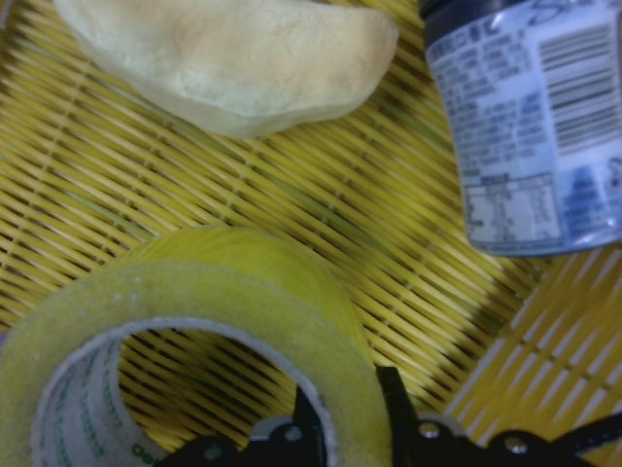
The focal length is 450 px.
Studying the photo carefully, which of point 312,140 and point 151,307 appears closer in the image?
point 151,307

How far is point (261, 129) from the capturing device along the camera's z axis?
0.139 meters

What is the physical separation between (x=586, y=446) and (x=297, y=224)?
0.367 ft

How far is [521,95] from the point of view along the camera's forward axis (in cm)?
11.1

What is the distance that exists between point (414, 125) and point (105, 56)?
99 millimetres

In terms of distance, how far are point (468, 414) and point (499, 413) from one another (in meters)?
0.012

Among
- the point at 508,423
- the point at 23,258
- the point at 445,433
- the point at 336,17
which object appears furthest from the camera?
the point at 23,258

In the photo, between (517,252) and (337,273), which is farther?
(337,273)

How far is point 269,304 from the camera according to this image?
4.48 inches

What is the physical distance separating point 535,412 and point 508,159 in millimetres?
93

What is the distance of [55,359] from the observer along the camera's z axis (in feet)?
0.393

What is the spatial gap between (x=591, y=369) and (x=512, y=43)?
0.108 meters

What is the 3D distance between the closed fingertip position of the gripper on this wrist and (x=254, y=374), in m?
0.041

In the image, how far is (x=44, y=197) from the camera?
0.176 meters

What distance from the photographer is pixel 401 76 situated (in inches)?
6.10

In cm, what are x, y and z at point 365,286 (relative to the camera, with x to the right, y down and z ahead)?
(2.1, 2.0, 17.3)

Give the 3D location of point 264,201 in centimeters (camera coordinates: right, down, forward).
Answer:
(-1.8, -1.2, 16.9)

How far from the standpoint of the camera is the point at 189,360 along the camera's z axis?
18.3 cm

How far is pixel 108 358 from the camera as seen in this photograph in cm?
15.6

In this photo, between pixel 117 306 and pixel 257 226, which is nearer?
pixel 117 306

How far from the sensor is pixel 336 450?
12.2 cm

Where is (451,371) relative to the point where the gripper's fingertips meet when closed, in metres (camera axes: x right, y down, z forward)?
(0.042, -0.004, 0.016)

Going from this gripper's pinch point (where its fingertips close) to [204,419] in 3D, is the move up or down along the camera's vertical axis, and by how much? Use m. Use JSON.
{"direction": "down", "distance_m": 0.019}

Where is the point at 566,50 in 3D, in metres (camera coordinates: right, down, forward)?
(0.060, -0.043, 0.105)

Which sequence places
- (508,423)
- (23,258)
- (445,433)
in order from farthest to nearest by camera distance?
(23,258) → (508,423) → (445,433)

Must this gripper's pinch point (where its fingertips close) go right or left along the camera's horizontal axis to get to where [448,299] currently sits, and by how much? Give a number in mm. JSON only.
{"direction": "right", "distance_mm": 39}

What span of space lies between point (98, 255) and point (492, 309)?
0.154 metres
